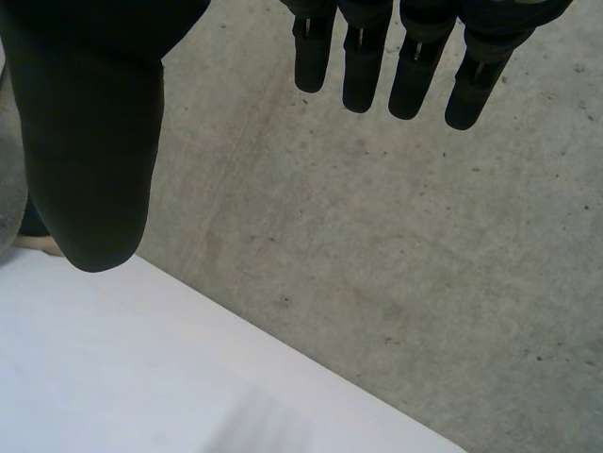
If you stretched a string from the spot at (464,360) straight to the spot at (262,363), how long would it be?
356 millimeters.

What's the depth to the spot at (491,162)?
622 millimeters.

I want to know how far the spot at (70,340) is from the camera.
450 millimeters.

Do you think the spot at (464,360) or the spot at (155,205) is closer to the camera?
The spot at (464,360).

Estimate how far from the lens the spot at (262,363) is.
613 millimeters.

